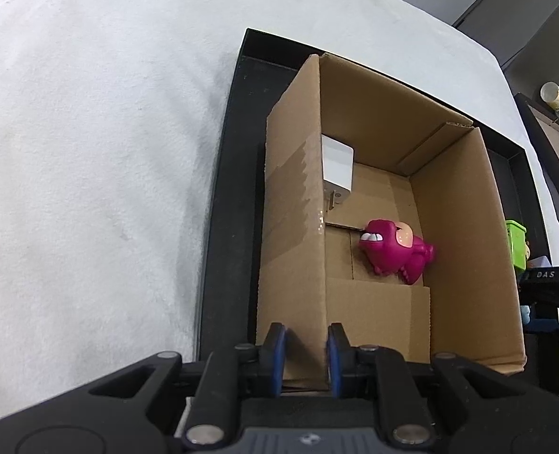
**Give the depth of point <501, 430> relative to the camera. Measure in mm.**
51 millimeters.

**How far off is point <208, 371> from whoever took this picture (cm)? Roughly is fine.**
8 centimeters.

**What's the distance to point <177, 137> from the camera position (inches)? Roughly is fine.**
10 inches.

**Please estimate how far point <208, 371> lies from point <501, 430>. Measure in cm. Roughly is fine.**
7 centimeters.

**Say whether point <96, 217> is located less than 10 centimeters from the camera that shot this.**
No.

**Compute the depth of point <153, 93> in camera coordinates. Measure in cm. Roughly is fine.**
27 centimeters.

